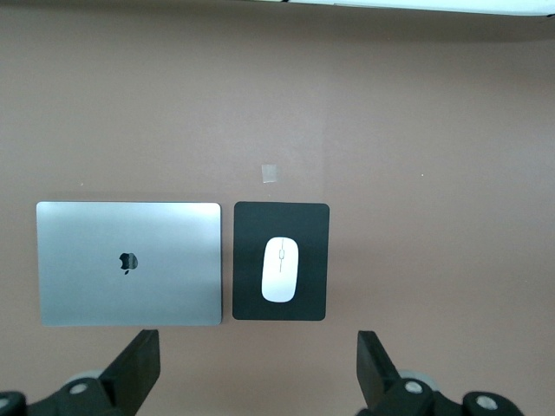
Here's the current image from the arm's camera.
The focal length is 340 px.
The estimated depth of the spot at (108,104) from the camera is 55.5 cm.
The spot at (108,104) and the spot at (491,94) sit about 65.2 cm from each other.
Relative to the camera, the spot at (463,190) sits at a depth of 58.9 cm.
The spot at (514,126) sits 58.4 cm from the camera.
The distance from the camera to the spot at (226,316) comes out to 58.8 cm.
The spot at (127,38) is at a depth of 54.8 cm.
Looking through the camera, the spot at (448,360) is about 61.0 cm away.
